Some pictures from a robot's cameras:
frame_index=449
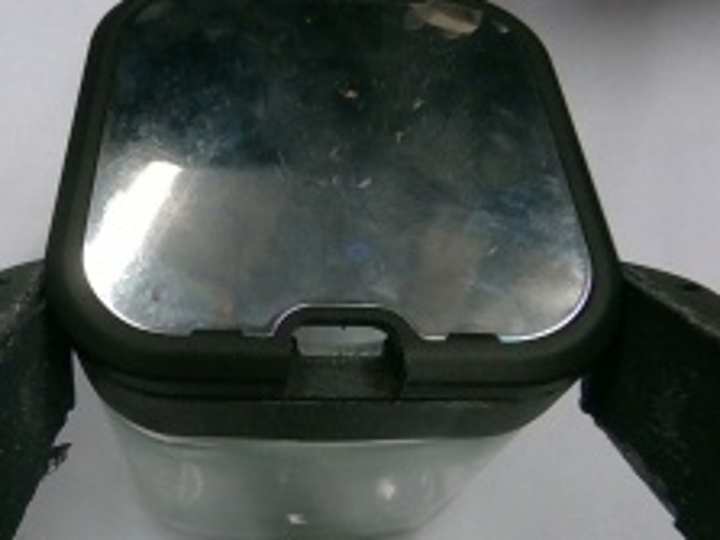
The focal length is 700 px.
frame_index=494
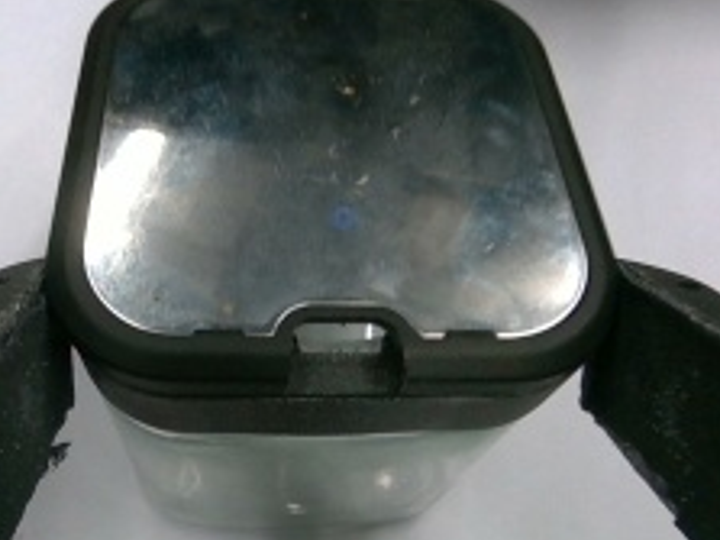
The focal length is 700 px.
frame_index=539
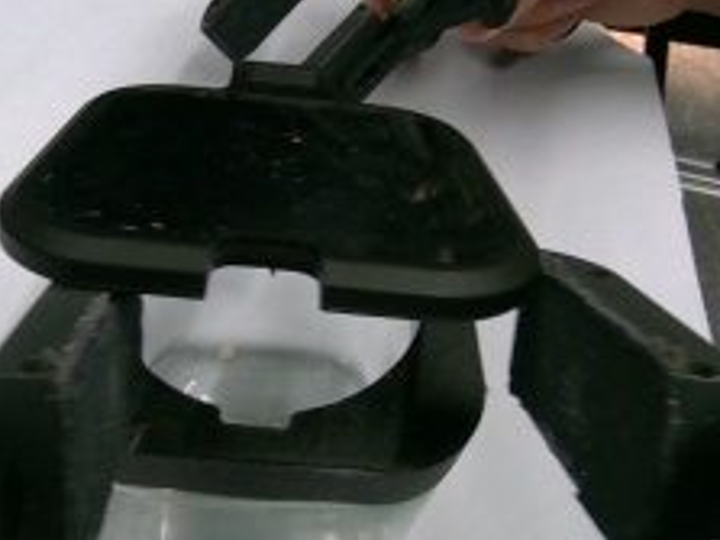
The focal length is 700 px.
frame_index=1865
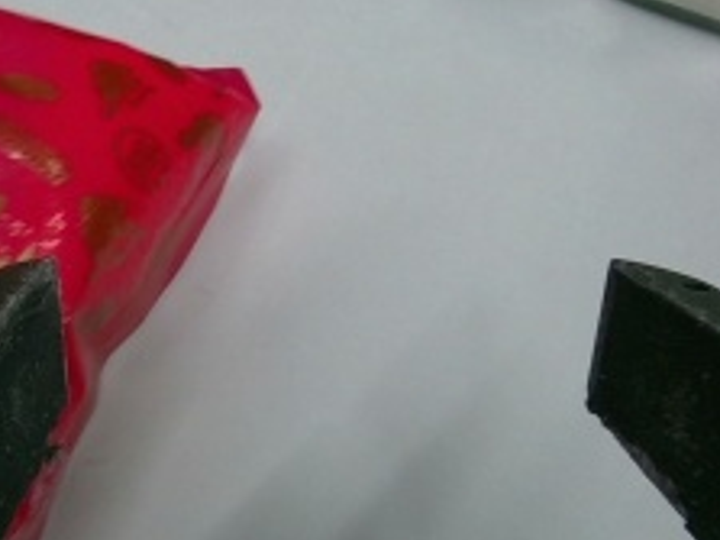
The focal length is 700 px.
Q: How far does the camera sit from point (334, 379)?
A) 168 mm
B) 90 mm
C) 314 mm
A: A)
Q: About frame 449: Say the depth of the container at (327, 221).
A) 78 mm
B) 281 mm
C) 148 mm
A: A)
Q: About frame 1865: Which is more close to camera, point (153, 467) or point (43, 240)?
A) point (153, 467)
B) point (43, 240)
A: B)
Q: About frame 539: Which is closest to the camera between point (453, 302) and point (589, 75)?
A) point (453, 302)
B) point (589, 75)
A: A)
